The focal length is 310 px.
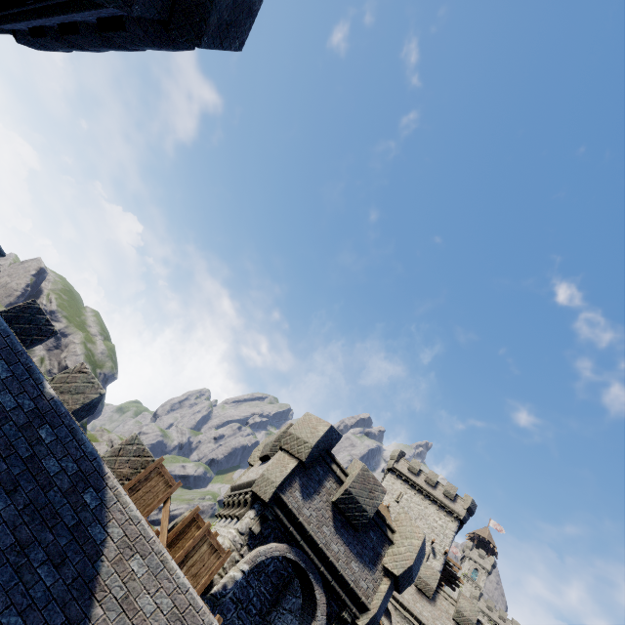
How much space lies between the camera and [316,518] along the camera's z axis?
11.0 meters

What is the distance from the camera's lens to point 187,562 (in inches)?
344

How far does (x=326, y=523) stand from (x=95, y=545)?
786 cm

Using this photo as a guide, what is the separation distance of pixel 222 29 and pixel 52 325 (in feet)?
33.6

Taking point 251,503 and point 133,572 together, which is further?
point 251,503

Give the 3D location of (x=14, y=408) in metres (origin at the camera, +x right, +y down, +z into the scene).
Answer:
(-5.63, 1.82, 5.90)

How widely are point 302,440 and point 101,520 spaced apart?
7323mm

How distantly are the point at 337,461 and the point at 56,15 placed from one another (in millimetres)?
15305

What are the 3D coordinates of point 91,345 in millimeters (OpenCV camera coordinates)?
(-56094, 8296, 79250)

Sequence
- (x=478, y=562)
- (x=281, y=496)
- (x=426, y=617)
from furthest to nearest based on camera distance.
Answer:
(x=478, y=562) → (x=426, y=617) → (x=281, y=496)

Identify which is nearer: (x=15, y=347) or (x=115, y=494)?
(x=115, y=494)

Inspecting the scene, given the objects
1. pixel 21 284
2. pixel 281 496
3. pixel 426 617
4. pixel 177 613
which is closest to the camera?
pixel 177 613

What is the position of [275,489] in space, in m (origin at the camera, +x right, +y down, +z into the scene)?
(-1.27, 6.15, 10.84)

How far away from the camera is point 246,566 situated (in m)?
9.73

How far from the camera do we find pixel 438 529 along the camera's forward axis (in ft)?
126

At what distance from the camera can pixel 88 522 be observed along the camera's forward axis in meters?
5.56

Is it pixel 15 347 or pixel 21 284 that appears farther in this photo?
pixel 21 284

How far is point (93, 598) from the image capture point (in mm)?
5148

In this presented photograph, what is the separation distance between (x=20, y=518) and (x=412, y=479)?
151ft

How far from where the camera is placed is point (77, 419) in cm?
1044

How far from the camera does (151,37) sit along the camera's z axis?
7.57m

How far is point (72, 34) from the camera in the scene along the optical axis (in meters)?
8.66

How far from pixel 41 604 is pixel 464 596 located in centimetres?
2967
